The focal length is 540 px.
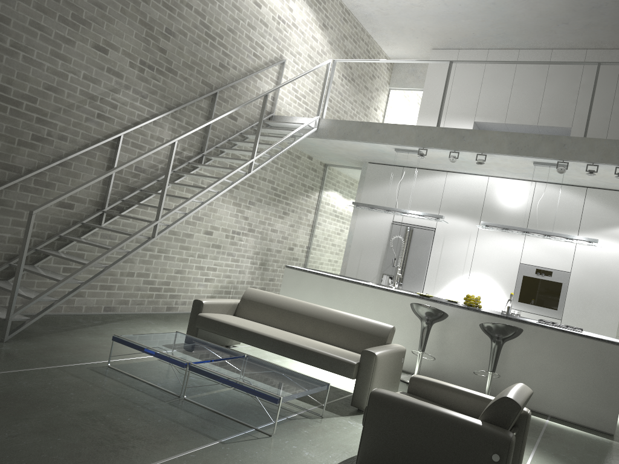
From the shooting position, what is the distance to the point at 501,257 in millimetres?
8245

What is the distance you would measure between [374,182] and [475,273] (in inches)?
92.0

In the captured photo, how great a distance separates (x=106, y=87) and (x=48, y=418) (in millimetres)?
4001

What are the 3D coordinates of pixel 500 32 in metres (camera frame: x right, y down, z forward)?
(3.59, -3.76, 10.08)

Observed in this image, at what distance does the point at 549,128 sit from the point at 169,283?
7641 mm

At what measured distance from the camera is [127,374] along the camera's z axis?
4.30 m

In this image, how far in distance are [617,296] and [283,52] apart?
622 centimetres

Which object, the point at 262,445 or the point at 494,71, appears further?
the point at 494,71

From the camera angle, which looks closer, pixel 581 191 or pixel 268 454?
pixel 268 454

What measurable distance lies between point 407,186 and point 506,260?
6.66 feet

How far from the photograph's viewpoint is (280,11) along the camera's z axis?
8.55 m

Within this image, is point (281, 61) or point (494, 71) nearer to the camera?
point (281, 61)

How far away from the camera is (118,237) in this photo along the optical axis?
21.3 feet

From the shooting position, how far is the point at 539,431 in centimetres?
523

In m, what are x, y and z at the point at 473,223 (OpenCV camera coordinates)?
(2.60, -0.14, 8.51)

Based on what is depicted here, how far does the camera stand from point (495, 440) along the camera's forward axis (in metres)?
2.86

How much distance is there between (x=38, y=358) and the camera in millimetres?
4245

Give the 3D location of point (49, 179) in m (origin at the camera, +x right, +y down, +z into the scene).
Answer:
(-2.71, -0.54, 5.58)

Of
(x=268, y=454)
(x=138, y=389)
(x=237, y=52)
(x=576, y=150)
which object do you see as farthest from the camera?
(x=237, y=52)

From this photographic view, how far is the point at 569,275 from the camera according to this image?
306 inches

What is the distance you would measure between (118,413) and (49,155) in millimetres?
3215

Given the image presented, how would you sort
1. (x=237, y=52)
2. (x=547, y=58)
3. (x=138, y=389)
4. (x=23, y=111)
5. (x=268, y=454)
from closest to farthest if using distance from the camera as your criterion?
1. (x=268, y=454)
2. (x=138, y=389)
3. (x=23, y=111)
4. (x=237, y=52)
5. (x=547, y=58)

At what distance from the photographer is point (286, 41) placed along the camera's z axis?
8829 millimetres
